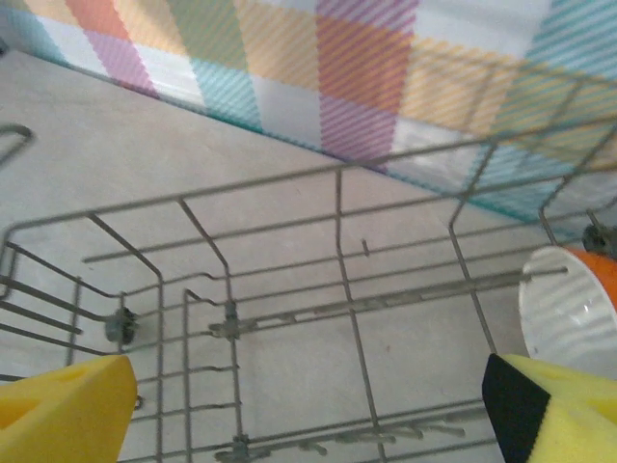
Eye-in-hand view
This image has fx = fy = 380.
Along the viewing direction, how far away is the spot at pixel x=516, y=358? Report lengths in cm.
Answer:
8.5
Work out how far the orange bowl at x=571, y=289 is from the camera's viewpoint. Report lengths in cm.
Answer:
27.7
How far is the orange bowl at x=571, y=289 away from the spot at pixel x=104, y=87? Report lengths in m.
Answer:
0.626
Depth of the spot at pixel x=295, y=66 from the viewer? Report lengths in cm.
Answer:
39.4
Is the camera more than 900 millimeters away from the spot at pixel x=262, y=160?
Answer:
no
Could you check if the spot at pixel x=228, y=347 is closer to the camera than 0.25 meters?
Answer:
no
